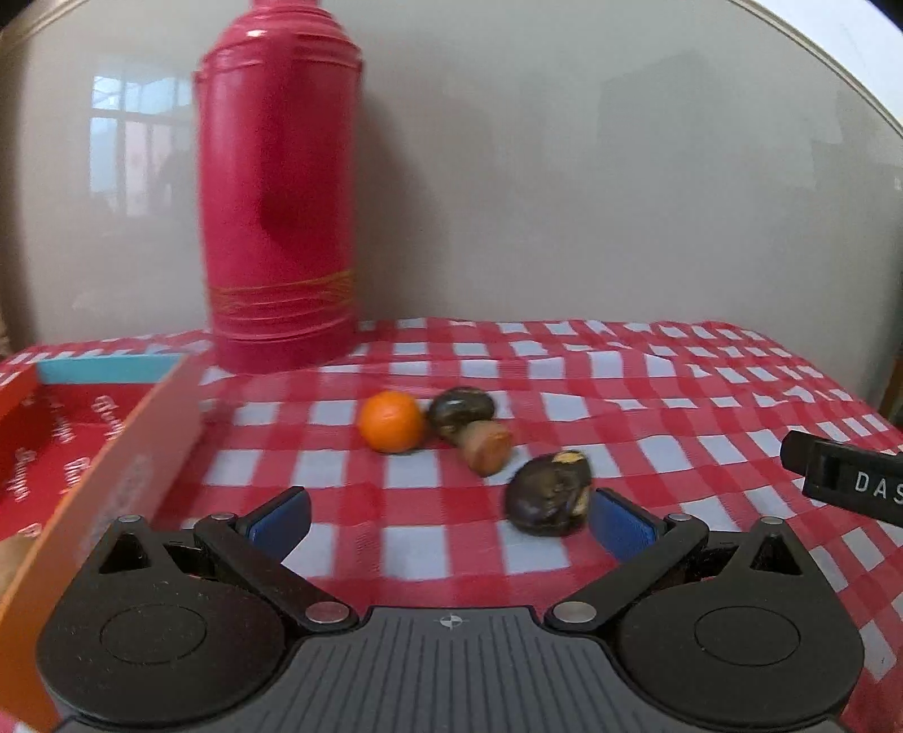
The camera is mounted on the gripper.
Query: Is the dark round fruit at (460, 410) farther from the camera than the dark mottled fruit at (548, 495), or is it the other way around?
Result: the dark round fruit
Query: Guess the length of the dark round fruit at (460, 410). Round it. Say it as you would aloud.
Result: four centimetres
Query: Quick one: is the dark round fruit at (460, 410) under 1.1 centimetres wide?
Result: no
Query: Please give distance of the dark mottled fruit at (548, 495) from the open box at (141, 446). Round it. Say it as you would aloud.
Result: twenty-one centimetres
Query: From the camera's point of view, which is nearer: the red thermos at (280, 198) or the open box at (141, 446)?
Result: the open box
